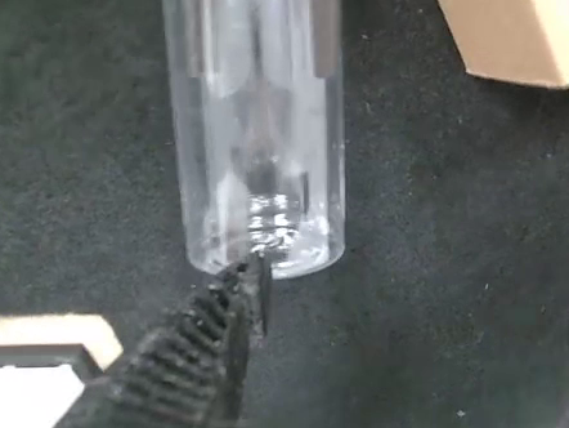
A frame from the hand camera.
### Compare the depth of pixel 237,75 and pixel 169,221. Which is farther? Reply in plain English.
The more distant is pixel 169,221.

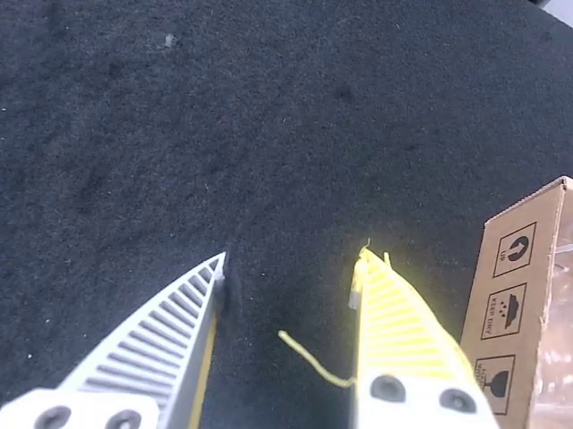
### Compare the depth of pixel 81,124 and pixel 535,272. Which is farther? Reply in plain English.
The more distant is pixel 81,124.

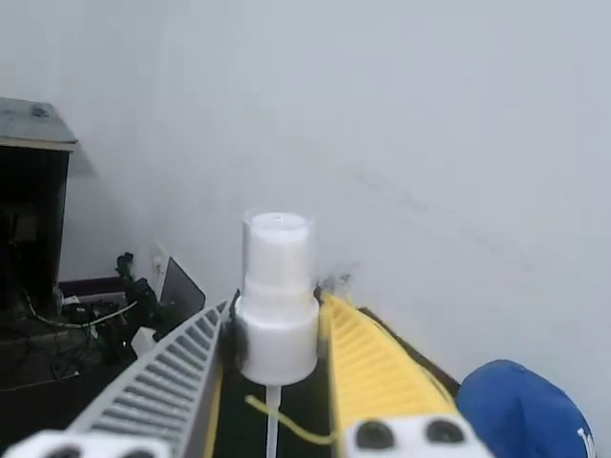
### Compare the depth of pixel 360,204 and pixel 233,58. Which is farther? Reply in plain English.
The more distant is pixel 233,58.

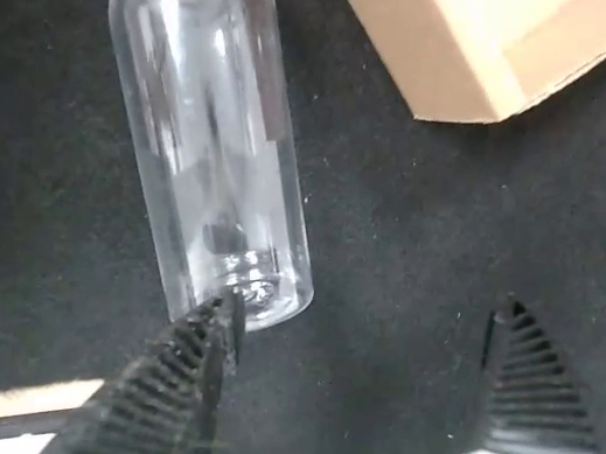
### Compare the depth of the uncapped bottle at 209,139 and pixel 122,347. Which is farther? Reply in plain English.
The more distant is pixel 122,347.

